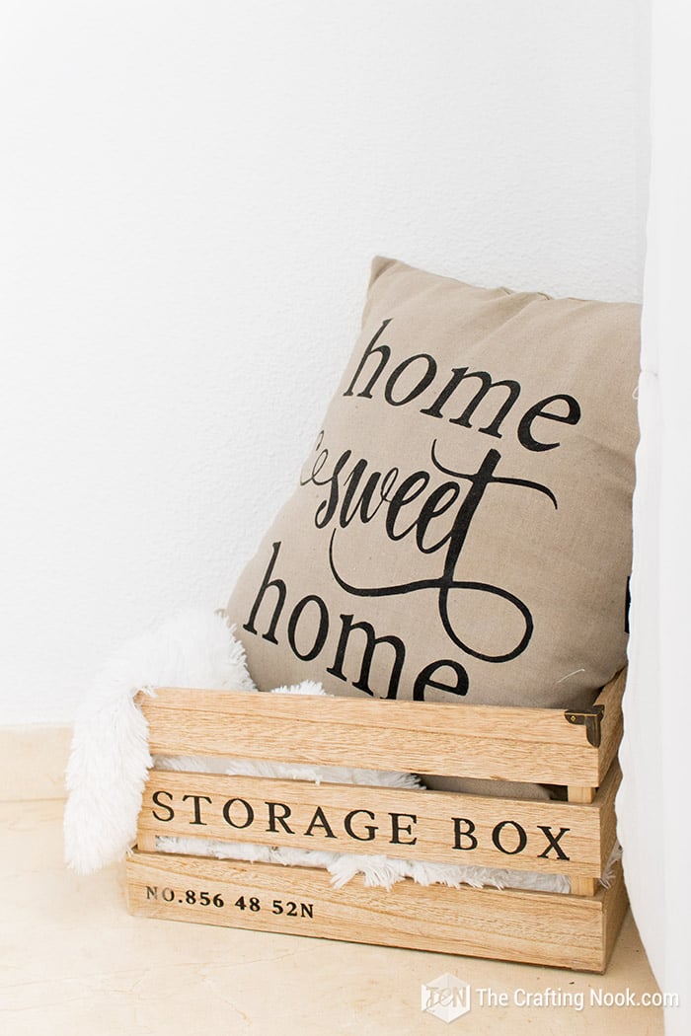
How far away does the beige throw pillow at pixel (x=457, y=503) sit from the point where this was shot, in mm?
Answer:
1206 mm
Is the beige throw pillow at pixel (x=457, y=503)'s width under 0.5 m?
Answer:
Yes
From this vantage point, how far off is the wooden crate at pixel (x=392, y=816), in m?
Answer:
1.172 m
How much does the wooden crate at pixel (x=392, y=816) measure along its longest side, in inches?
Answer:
14.5 in
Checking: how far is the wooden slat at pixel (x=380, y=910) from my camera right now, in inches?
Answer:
47.0 in
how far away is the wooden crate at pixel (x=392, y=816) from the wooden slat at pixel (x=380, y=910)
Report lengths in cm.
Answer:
8.1 cm
